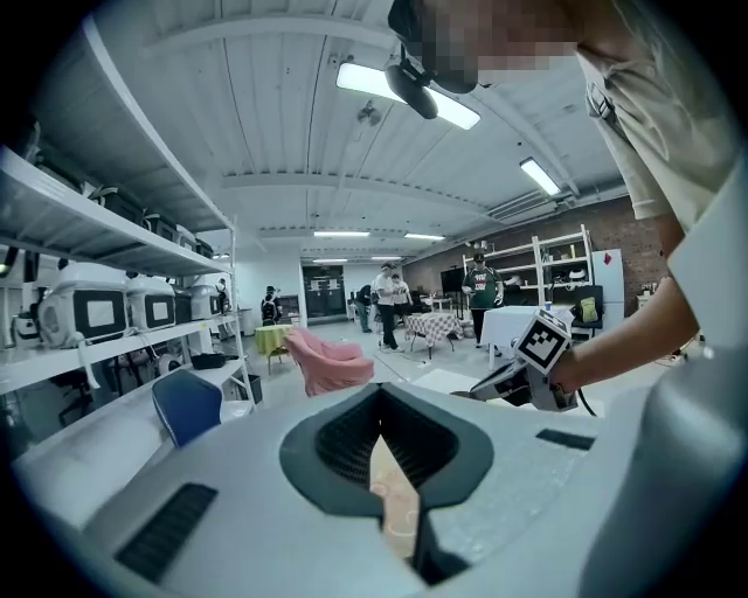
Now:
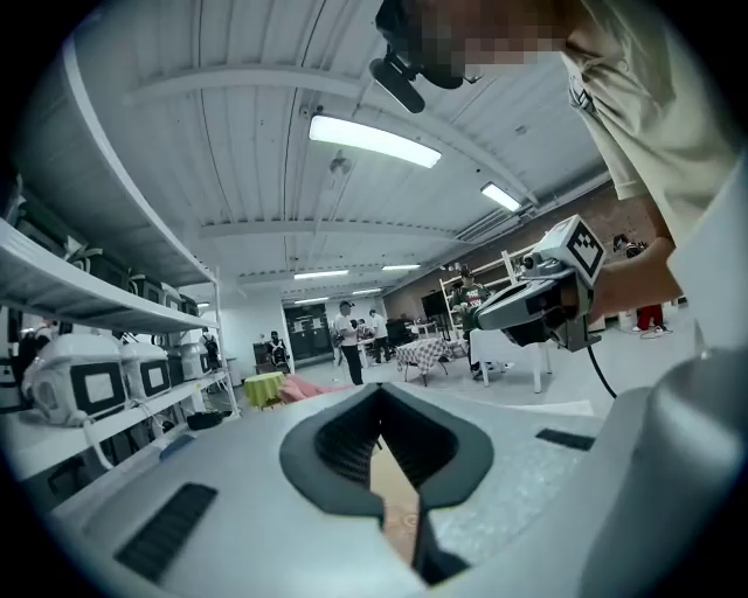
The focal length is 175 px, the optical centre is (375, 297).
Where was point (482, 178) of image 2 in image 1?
[522, 152]
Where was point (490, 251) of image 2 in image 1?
[520, 235]
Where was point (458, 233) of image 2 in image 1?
[490, 209]
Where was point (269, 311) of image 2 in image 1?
[287, 267]
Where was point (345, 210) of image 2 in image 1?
[371, 168]
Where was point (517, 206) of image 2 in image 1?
[556, 190]
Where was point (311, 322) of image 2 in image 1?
[328, 283]
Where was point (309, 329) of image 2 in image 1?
[325, 289]
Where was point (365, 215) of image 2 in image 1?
[392, 175]
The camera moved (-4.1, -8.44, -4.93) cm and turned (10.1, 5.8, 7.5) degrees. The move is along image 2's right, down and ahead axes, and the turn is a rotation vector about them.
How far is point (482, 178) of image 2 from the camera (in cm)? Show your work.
In image 1: (522, 152)
Lens distortion: too large to triangulate
Estimated depth ≈ 217.5 cm
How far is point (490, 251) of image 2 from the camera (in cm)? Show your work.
In image 1: (520, 235)
Lens distortion: too large to triangulate
Estimated depth ≈ 394.8 cm
